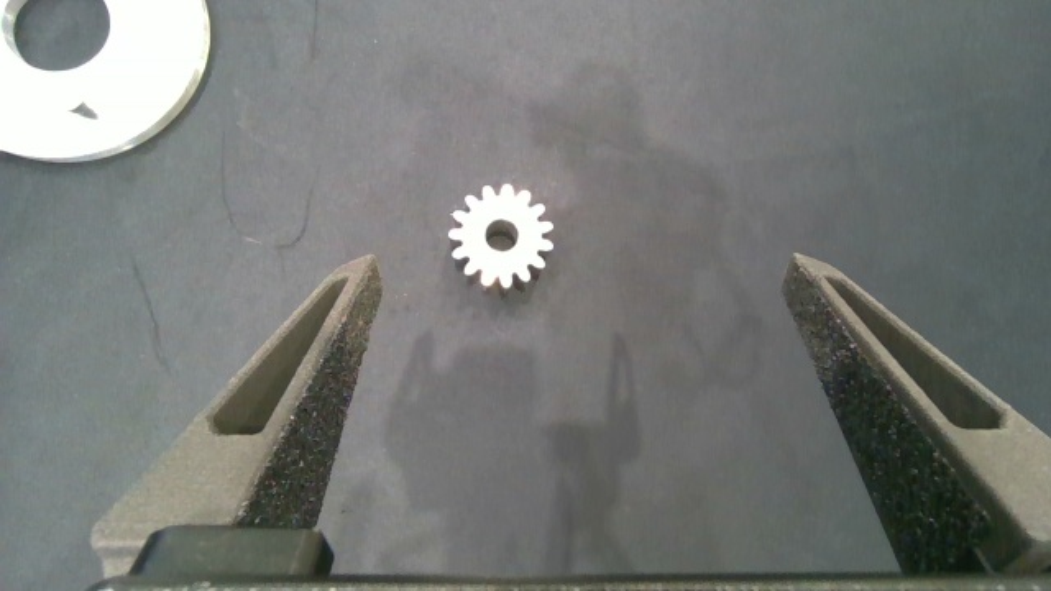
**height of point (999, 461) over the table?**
~213 mm

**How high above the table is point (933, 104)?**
~0 mm

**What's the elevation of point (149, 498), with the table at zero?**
~208 mm

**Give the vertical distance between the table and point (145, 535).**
~211 mm

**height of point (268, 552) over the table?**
~214 mm

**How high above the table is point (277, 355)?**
~185 mm

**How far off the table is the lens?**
~281 mm

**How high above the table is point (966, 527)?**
~213 mm

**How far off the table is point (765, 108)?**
~0 mm

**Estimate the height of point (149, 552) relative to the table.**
~213 mm

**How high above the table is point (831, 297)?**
~181 mm

